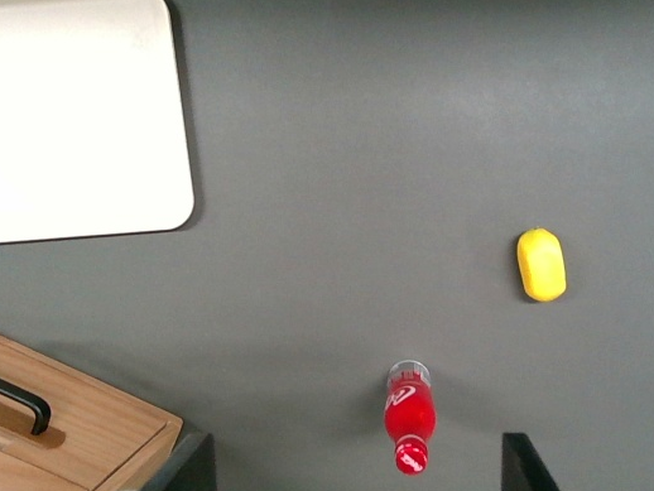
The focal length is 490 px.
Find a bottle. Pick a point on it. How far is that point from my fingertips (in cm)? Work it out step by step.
Where the fingertips would meet: at (353, 442), depth: about 15.5 cm
Bottle: at (409, 414), depth: about 46.4 cm
Forward = object depth - fingertip depth = 46.4 - 15.5 = 30.9 cm
Right of the fingertips: about 3.5 cm
Down from the fingertips: about 8.0 cm
Straight-line distance = sqrt(forward^2 + right^2 + down^2) = sqrt(30.9^2 + 3.5^2 + 8.0^2) = 32.1 cm
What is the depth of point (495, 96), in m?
0.546
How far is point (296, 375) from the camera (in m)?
0.601
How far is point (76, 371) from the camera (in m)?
0.599
